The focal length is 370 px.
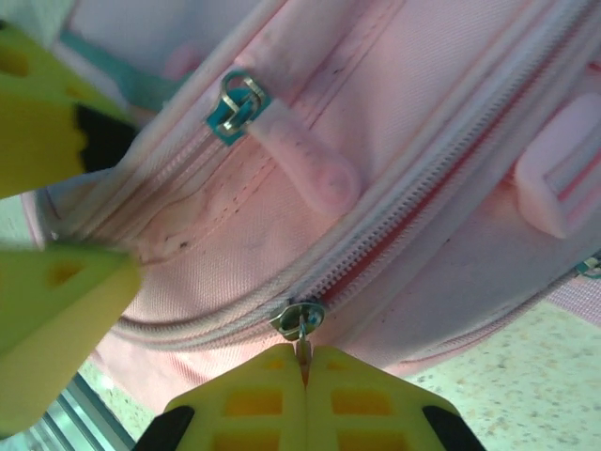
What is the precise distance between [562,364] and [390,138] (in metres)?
0.169

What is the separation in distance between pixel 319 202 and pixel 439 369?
166 mm

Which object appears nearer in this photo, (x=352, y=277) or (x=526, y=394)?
(x=352, y=277)

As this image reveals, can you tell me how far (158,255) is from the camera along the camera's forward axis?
0.311ft

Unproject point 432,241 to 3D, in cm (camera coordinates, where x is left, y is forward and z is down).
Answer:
(-3.2, 9.0, 0.3)

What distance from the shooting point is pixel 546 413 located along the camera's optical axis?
7.16 inches

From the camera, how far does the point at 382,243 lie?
0.085m

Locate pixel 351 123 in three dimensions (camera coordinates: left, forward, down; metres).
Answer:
(-0.012, 0.087, -0.025)

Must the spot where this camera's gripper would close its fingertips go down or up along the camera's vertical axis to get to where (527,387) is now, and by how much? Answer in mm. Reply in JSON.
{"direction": "down", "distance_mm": 46}

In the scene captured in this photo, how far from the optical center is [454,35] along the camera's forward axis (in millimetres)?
82

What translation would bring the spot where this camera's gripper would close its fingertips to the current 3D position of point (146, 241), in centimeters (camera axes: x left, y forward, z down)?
(4.1, 0.1, -3.1)

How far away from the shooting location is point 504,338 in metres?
0.191

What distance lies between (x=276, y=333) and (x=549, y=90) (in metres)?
0.084

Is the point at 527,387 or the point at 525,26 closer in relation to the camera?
the point at 525,26

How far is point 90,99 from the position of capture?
0.295 feet

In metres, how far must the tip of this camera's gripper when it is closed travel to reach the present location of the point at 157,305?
0.041

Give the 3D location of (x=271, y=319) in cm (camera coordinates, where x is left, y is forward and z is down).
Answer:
(0.7, 8.2, 2.0)

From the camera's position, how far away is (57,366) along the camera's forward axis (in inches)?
2.53

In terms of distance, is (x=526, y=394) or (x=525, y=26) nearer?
(x=525, y=26)

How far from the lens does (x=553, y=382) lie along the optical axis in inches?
7.12

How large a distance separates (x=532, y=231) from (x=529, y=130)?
0.028 meters

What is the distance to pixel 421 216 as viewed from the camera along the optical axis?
0.084m

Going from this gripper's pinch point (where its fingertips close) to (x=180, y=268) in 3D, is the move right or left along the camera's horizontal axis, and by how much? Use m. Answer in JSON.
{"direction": "left", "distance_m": 0.032}

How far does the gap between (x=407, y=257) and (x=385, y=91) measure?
0.040 meters

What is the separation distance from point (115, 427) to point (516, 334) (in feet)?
1.064
